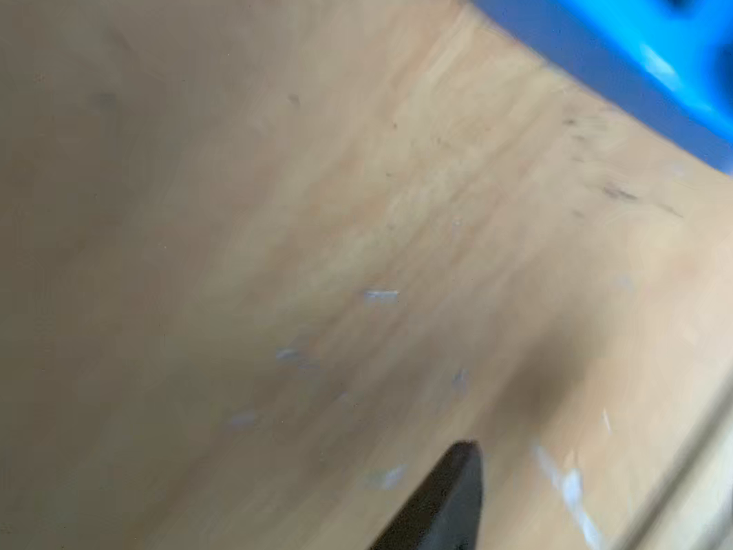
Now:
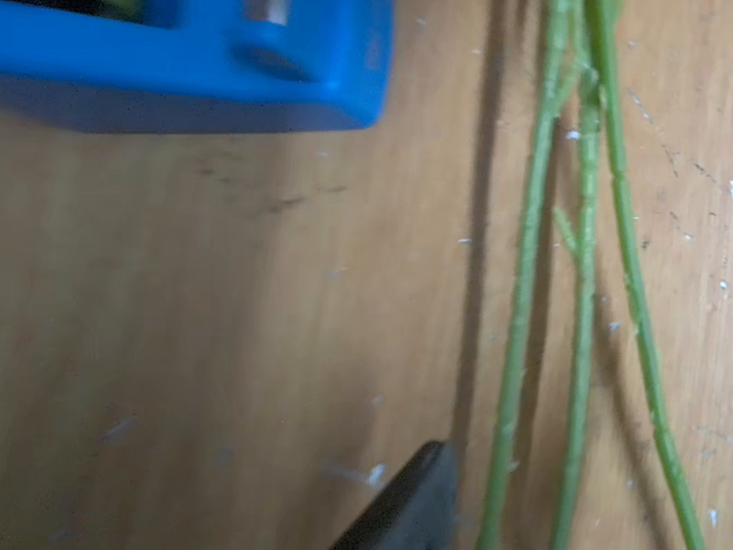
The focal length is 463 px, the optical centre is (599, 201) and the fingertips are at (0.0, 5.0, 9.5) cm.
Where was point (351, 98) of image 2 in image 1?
out of view
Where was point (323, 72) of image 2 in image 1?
out of view
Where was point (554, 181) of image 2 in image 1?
out of view
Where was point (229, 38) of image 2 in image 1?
[731, 62]
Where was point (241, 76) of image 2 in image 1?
[701, 88]
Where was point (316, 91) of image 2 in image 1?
out of view
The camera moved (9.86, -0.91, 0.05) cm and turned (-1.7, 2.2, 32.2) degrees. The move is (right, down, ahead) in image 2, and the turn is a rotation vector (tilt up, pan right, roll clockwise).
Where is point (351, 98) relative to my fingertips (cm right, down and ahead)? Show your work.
Same point in image 1: out of view, so can't triangulate
Depth by eye ≈ 13.3 cm
Right of the camera ≈ -7.2 cm
Down from the camera ≈ -2.8 cm
From the fingertips = (right, down, depth) - fingertips = (-7.2, -2.8, 13.3) - (0.0, 5.0, 9.5) = (-7.2, -7.8, 3.8) cm
Between the fingers? no
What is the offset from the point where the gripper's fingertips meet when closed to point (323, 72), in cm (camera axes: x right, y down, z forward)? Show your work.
Same point in image 1: out of view, so can't triangulate
Depth by eye ≈ 12.5 cm
Right of the camera ≈ -7.5 cm
Down from the camera ≈ -3.3 cm
From the fingertips = (right, down, depth) - fingertips = (-7.5, -3.3, 12.5) - (0.0, 5.0, 9.5) = (-7.5, -8.3, 3.0) cm
Between the fingers? no
